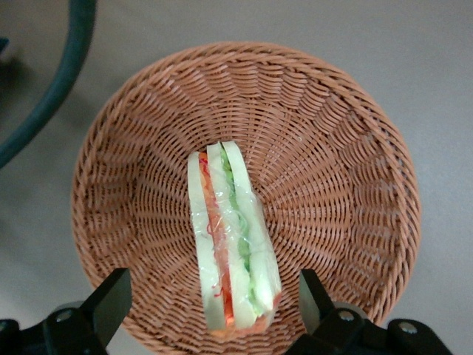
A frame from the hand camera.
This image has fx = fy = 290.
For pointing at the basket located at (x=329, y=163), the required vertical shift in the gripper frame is up.
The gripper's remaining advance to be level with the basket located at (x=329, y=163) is 10.9 centimetres.
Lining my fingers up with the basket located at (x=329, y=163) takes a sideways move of 9.6 centimetres to the right.
